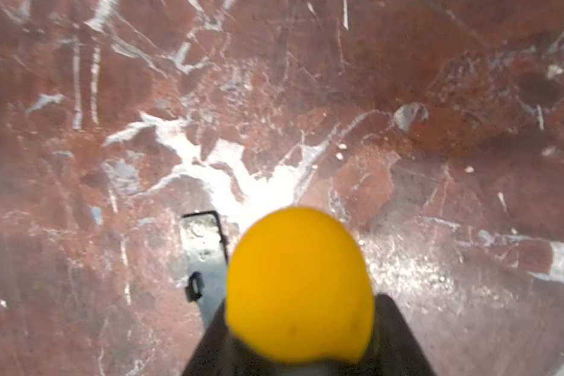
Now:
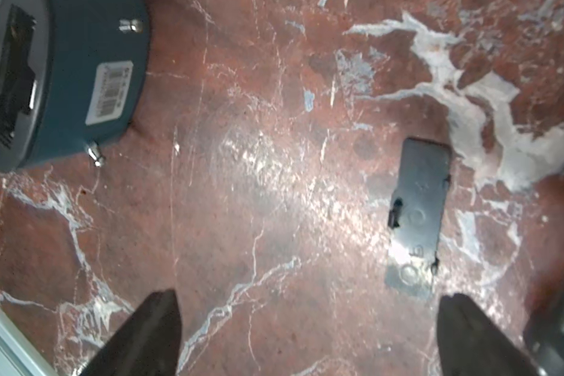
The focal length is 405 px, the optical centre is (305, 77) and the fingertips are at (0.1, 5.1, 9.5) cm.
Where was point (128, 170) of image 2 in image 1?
out of view
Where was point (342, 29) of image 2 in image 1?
[101, 143]
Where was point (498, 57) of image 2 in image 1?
[219, 125]
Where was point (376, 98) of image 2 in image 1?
[147, 192]
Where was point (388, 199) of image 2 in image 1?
[187, 275]
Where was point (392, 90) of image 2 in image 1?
[156, 180]
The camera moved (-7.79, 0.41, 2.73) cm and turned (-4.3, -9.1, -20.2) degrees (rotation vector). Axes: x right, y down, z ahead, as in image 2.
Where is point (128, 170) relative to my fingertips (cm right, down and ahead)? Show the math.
Same point in image 1: out of view, so can't triangulate
Depth ≈ 22.1 cm
Right of the camera ≈ -9.6 cm
Down from the camera ≈ 4.7 cm
Offset = (right, down, depth) − fingertips = (-9.6, 4.7, 22.1) − (0.1, 5.1, 9.5) = (-9.7, -0.4, 12.6) cm
Between the fingers? no
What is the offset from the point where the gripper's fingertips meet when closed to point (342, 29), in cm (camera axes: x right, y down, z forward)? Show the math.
Same point in image 1: (101, 143)
Lens distortion: small
Without the rotation = (101, 143) rotated by (4.3, 9.1, 20.2) degrees = (171, 51)
Parallax in x = 171 − 342 = -171 px
Pixels from centre = 171 − 305 = -134 px
Depth = (focal length × move right − pixels from centre × move ahead) ÷ parallax = (405 × (-7.79) − (-134) × 2.73) ÷ (-171) = (-3154.95 − (-365.82)) ÷ (-171) = -2789.13 ÷ (-171) = 16.3 cm
Right of the camera = (x − centre x) × depth ÷ focal length = (342 − 305) × 16.3 ÷ 405 = 1.5 cm
Down from the camera = (y − centre y) × depth ÷ focal length = (29 − 77) × 16.3 ÷ 405 = -1.9 cm
Offset = (right, down, depth) − fingertips = (1.5, -1.9, 16.3) − (0.1, 5.1, 9.5) = (1.4, -7.0, 6.8) cm
Between the fingers? no
